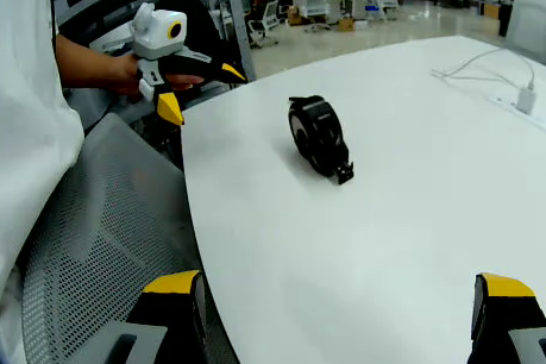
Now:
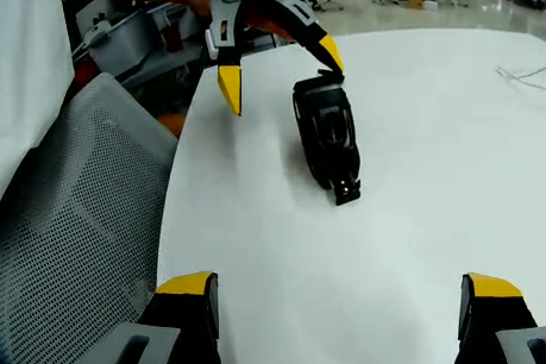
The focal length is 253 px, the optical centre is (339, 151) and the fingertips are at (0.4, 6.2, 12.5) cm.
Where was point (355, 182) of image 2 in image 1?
[348, 165]
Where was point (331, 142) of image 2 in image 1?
[329, 138]
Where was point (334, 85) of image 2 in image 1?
[320, 101]
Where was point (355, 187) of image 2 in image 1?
[349, 169]
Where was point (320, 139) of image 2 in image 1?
[321, 138]
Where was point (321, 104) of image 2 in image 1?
[318, 113]
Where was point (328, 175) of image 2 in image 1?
[329, 164]
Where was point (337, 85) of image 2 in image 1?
[322, 101]
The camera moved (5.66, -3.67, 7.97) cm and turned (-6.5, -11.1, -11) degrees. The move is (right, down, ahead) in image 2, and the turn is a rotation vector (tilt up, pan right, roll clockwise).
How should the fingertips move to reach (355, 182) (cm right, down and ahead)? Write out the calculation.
Same point in image 1: (348, 165)
Lens distortion: small
Corrected for the turn = (348, 165) rotated by (6.5, 11.1, 11) degrees = (398, 143)
Disparity in x = 398 − 355 = 43 px
Pixels from centre = 398 − 339 = 59 px
Depth = (focal length × move right − pixels from centre × move ahead) ÷ disparity = (253 × 5.66 − 59 × 7.97) ÷ 43 = (1431.98 − 470.23) ÷ 43 = 961.75 ÷ 43 = 22.4 cm
Right of the camera = (x − centre x) × depth ÷ focal length = (355 − 339) × 22.4 ÷ 253 = 1.4 cm
Down from the camera = (y − centre y) × depth ÷ focal length = (182 − 151) × 22.4 ÷ 253 = 2.7 cm
From the fingertips = (right, down, depth) − fingertips = (1.4, 2.7, 22.4) − (0.4, 6.2, 12.5) = (1.0, -3.5, 9.9) cm
Between the fingers? no
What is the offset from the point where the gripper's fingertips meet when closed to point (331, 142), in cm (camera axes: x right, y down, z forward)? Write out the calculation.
Same point in image 1: (329, 138)
Lens distortion: small
Corrected for the turn = (329, 138) rotated by (6.5, 11.1, 11) degrees = (384, 112)
Disparity in x = 384 − 331 = 53 px
Pixels from centre = 384 − 339 = 45 px
Depth = (focal length × move right − pixels from centre × move ahead) ÷ disparity = (253 × 5.66 − 45 × 7.97) ÷ 53 = (1431.98 − 358.65) ÷ 53 = 1073.33 ÷ 53 = 20.3 cm
Right of the camera = (x − centre x) × depth ÷ focal length = (331 − 339) × 20.3 ÷ 253 = -0.6 cm
Down from the camera = (y − centre y) × depth ÷ focal length = (142 − 151) × 20.3 ÷ 253 = -0.7 cm
From the fingertips = (right, down, depth) − fingertips = (-0.6, -0.7, 20.3) − (0.4, 6.2, 12.5) = (-1.0, -6.9, 7.8) cm
Between the fingers? no
